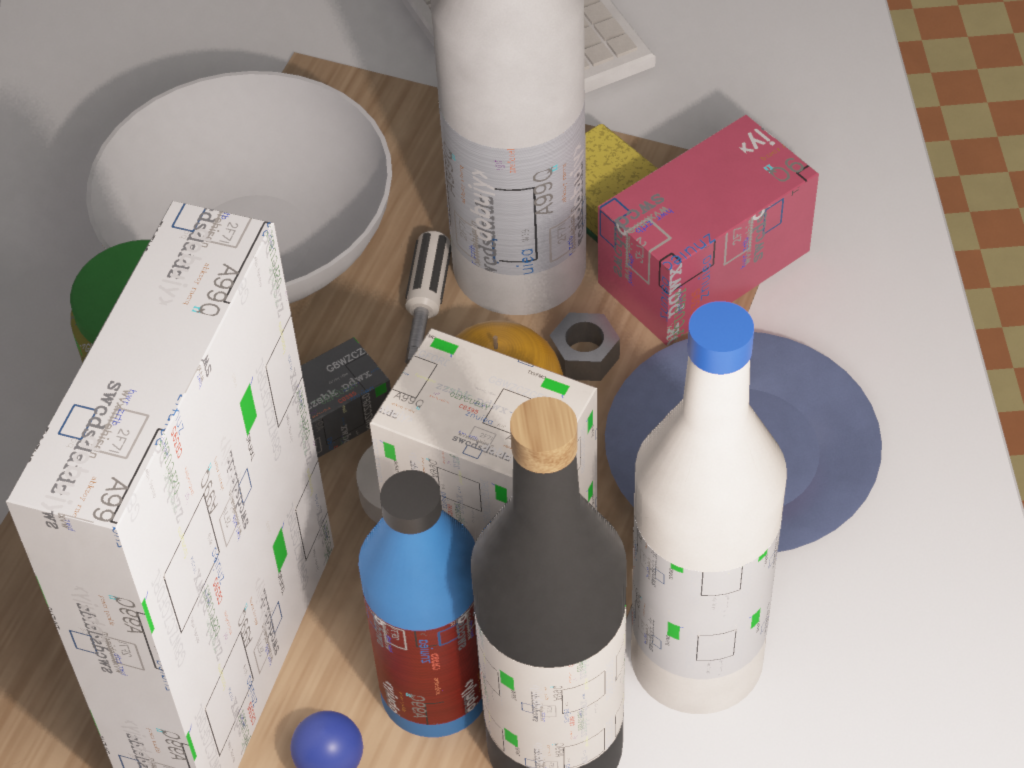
Quick one: depth of the bottle at (422, 609)? Answer: 1.06 m
What's the extra depth of the bowl at (250, 168) beyond the surface at (240, 637)? Answer: 0.31 m
closer one? the surface at (859, 543) / the surface at (454, 461) Answer: the surface at (454, 461)
How far is the nut at (585, 332) from where the picture was taken? Answer: 1.33 m
Please report the distance between the lens and the surface at (799, 363). Answer: 1.30 m
Give me the range from the camera to the surface at (785, 453). Answer: 1.27 m
Measure how far the nut at (585, 332) and the surface at (859, 543) are from each other. Answer: 0.22 m
